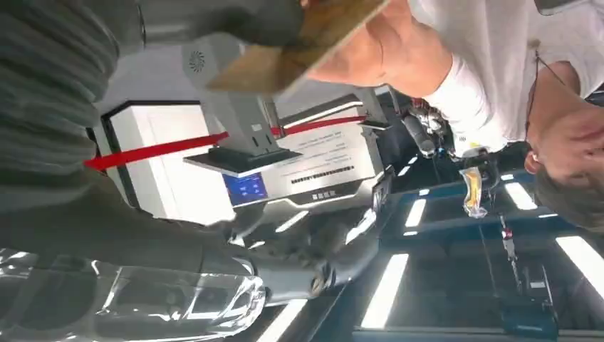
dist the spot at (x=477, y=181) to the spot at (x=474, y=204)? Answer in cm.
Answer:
They're about 12.2 cm apart.
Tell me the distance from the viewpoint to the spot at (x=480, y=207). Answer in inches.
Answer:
Around 61.1 in.
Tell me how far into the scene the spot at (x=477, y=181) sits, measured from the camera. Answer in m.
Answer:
The depth is 1.544 m.
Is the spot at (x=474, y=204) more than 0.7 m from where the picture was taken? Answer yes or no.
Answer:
Yes
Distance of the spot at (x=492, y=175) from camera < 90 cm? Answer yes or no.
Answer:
No
